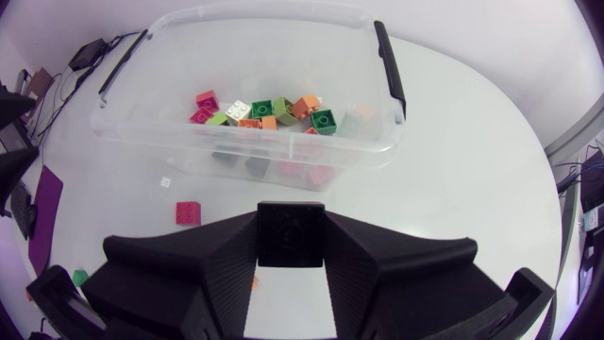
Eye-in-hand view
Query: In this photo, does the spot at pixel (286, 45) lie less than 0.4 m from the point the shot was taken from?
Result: Yes.
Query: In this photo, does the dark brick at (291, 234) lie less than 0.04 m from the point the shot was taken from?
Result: No.
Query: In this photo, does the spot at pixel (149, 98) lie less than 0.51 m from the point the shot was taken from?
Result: Yes.
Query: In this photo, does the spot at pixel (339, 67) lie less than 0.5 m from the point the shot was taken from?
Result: Yes.
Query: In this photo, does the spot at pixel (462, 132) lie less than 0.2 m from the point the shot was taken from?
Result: No.
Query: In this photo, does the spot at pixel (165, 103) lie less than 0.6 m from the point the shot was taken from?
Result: Yes.
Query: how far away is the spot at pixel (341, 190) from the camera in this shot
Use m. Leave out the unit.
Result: 0.287
